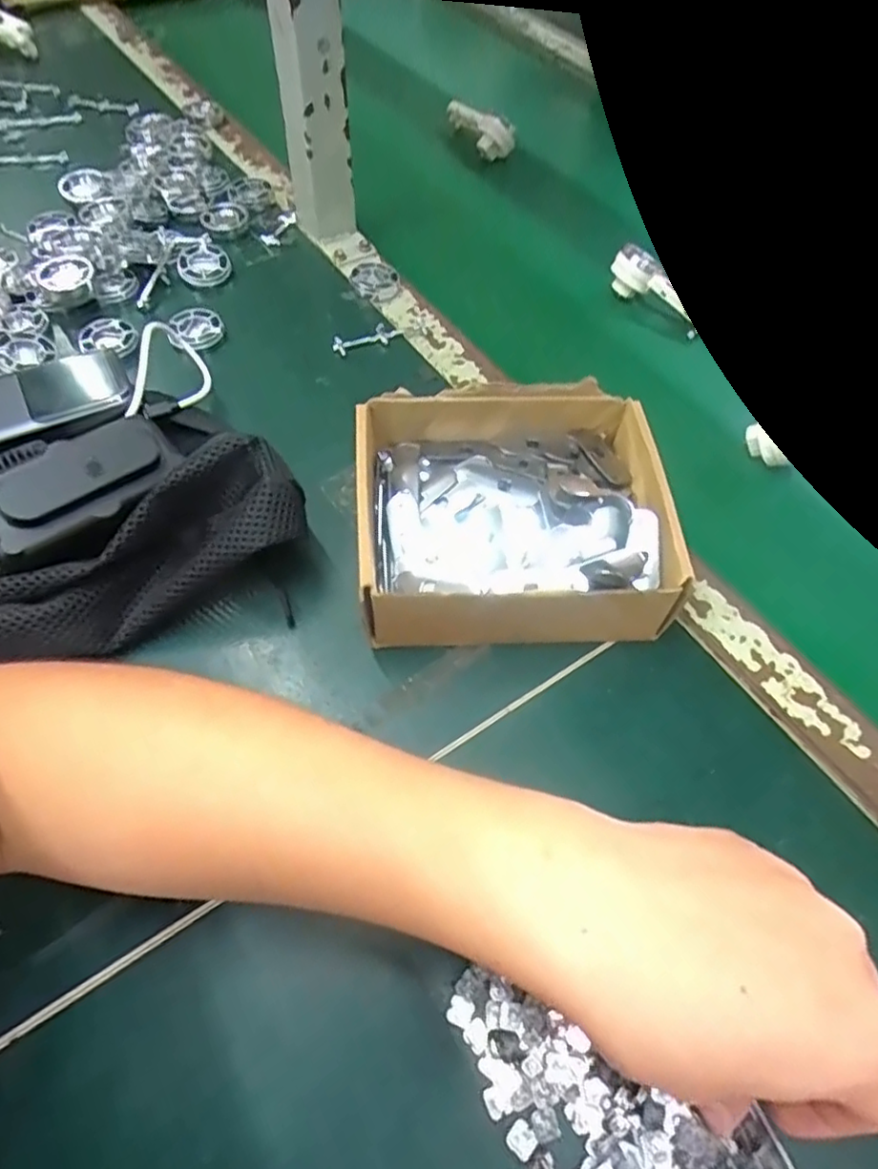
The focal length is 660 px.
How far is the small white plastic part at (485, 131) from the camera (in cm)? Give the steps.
Endpoints: (452, 100), (507, 157)
Actual size ≈ 8.2 cm
Size in the image = √((507 − 452)² + (157 − 100)²) = 79 px
Depth = focal length × actual size / size in the image = 660 × 8.2 / 79 = 68.5 cm
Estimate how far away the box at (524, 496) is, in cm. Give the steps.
Endpoints: (357, 517), (679, 517)
Actual size ≈ 18.6 cm
Size in the image = 679 − 357 = 322 px
Depth = focal length × actual size / size in the image = 660 × 18.6 / 322 = 38.1 cm
